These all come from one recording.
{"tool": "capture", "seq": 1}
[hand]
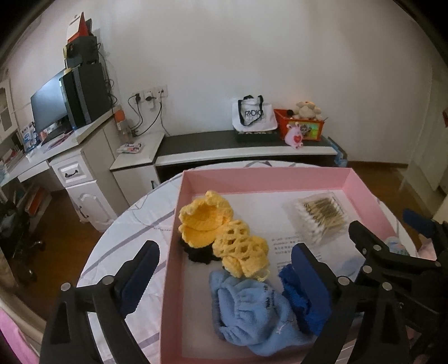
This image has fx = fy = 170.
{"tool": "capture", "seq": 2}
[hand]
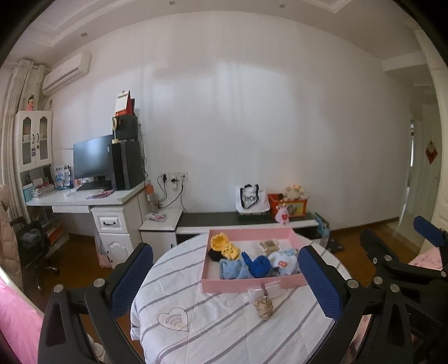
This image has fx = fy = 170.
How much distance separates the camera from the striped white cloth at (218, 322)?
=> It's roughly 0.307 meters from the lens.
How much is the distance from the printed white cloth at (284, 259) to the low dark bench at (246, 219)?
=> Straight line: 1.063 meters.
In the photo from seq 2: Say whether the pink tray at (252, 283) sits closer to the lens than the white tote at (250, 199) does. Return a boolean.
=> True
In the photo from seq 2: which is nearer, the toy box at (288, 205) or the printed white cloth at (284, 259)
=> The printed white cloth is closer.
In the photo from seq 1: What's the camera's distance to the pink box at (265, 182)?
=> Maybe 0.262 meters.
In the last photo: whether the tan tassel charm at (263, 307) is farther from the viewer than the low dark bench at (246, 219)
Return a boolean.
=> False
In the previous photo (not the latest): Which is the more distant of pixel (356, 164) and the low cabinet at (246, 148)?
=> That's pixel (356, 164).
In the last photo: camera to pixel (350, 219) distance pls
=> Around 1.798 meters.
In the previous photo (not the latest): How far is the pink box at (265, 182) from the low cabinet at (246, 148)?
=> roughly 0.768 meters
